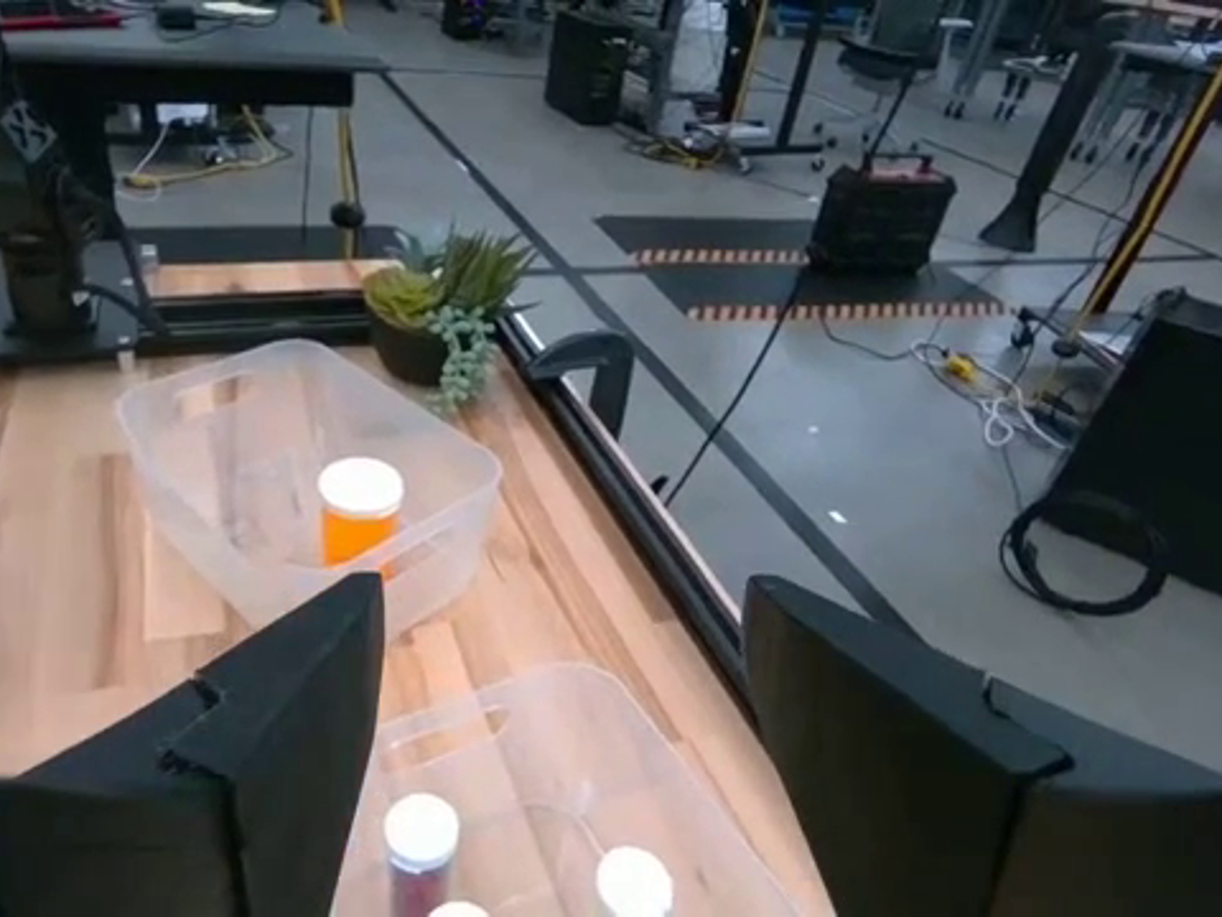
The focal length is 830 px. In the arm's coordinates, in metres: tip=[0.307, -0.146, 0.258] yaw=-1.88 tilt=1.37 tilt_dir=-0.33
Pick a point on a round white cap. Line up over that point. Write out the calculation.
Round white cap: at (418, 826)
Where the gripper would land: below the picture
Offset right in the picture ≈ -0.016 m
Offset up in the picture ≈ 0.100 m
Picture right, in the arm's axes = (cos(yaw), sin(yaw)) = (cos(-1.88), sin(-1.88)) = (-0.304, -0.953)
Picture up, in the arm's axes = (-sin(yaw), cos(yaw)) = (0.953, -0.304)
Move = offset right × picture right + offset up × picture up = -0.016 × (-0.304, -0.953) + 0.100 × (0.953, -0.304) = (0.100, -0.015) m
Goal = tip + move = (0.307, -0.146) + (0.100, -0.015) = (0.407, -0.161) m
Distance to move = √(0.100² + (-0.015)²) = 0.101 m
Lined up before moving (within 0.02 m)? 0.101 ≥ 0.02, so no
